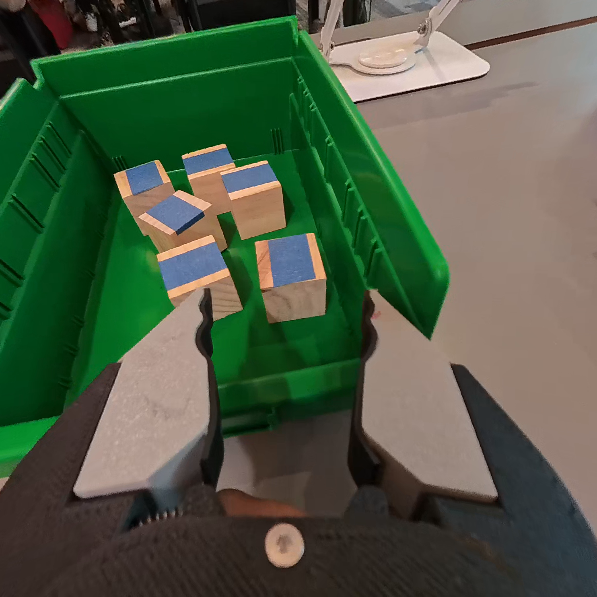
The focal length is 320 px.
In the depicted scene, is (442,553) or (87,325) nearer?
(442,553)

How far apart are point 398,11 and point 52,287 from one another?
3817 millimetres

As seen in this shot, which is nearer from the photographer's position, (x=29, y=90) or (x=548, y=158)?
(x=29, y=90)

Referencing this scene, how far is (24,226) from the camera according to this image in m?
0.201

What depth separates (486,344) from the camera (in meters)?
0.203

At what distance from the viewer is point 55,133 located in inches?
10.01

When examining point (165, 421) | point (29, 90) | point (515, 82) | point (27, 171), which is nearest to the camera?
point (165, 421)

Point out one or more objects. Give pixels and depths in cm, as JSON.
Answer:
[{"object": "green bin", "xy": [27, 251], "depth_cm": 19.8}]

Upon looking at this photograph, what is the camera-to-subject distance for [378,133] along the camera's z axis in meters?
0.358

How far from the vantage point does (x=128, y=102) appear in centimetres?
28.8

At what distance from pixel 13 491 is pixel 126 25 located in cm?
412.1

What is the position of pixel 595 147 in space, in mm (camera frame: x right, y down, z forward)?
(270, -136, 317)

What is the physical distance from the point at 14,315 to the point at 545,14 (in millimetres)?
760

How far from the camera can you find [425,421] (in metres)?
0.074

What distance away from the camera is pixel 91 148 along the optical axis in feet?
0.989

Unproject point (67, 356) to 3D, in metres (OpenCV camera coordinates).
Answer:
(-0.151, 0.039, 0.204)

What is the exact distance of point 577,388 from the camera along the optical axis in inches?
7.20

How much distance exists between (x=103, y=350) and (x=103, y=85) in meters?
0.224
